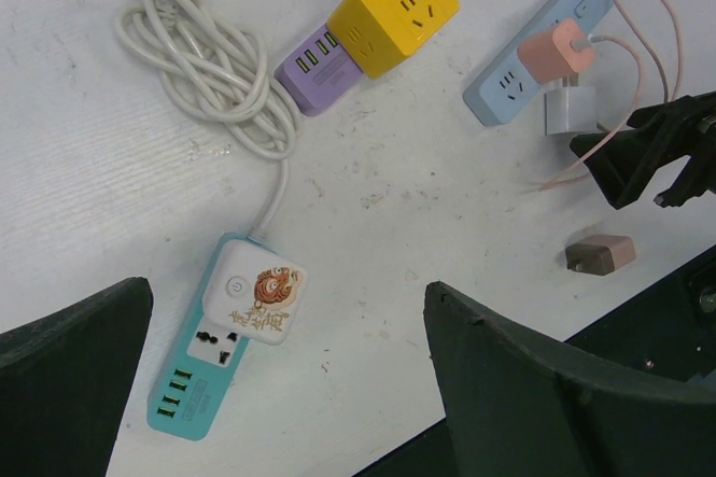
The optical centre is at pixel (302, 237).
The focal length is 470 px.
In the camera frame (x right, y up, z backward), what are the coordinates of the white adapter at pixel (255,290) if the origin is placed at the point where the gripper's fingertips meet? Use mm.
-24, -17, -149
